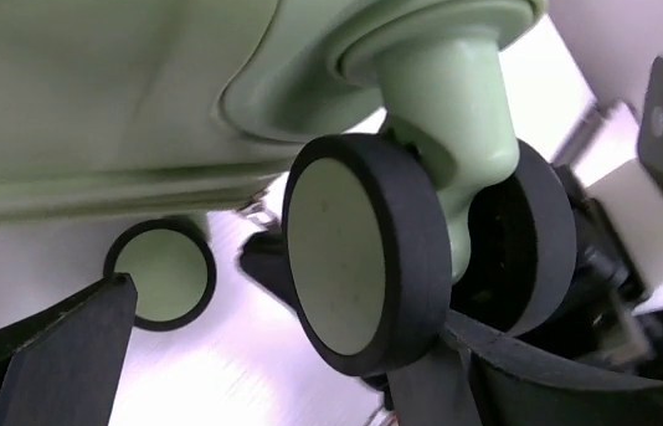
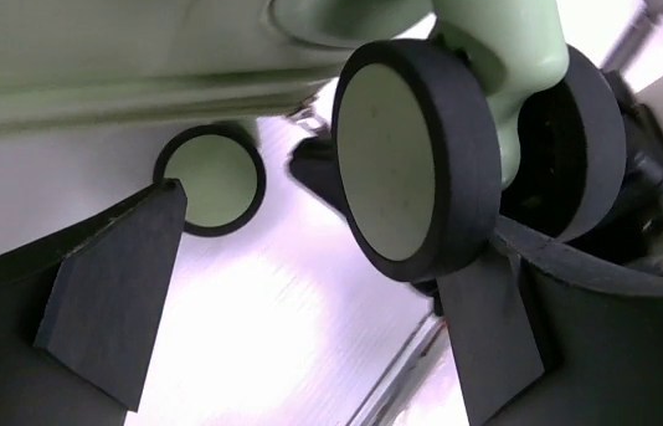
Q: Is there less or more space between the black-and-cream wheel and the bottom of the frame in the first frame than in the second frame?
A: Less
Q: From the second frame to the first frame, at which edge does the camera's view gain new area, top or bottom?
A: Top
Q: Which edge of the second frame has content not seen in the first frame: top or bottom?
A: Bottom
